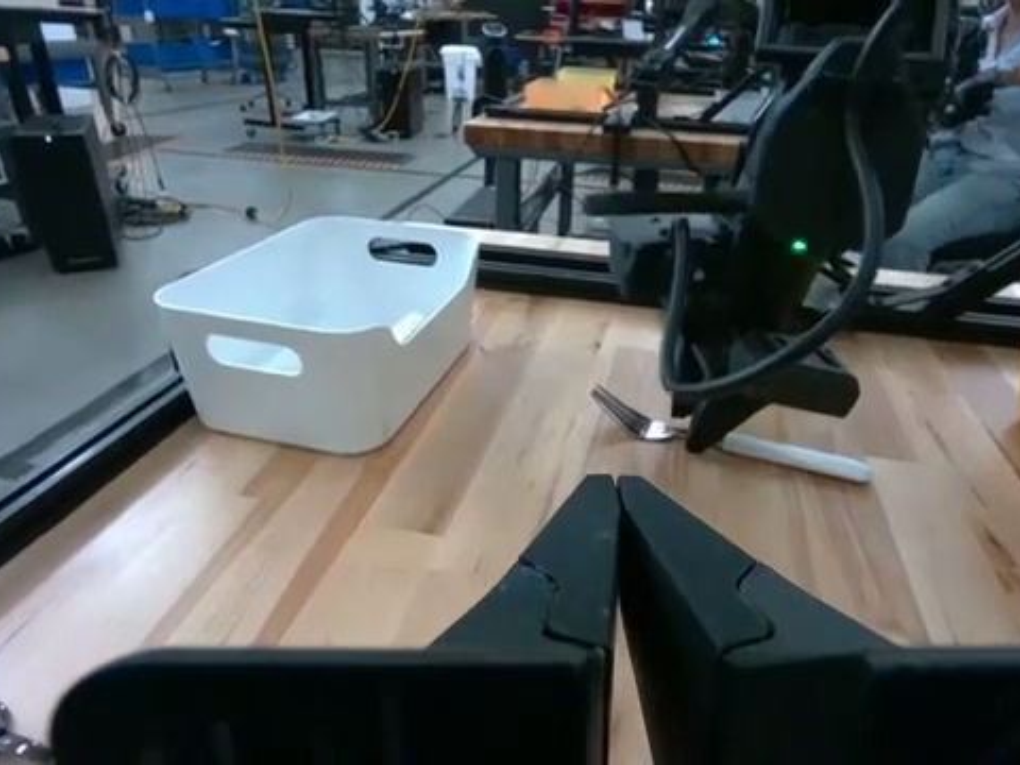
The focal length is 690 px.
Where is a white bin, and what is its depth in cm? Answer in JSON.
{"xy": [313, 360], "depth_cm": 36.2}
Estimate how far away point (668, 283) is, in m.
0.340
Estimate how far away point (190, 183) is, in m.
4.120
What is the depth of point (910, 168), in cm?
25.4
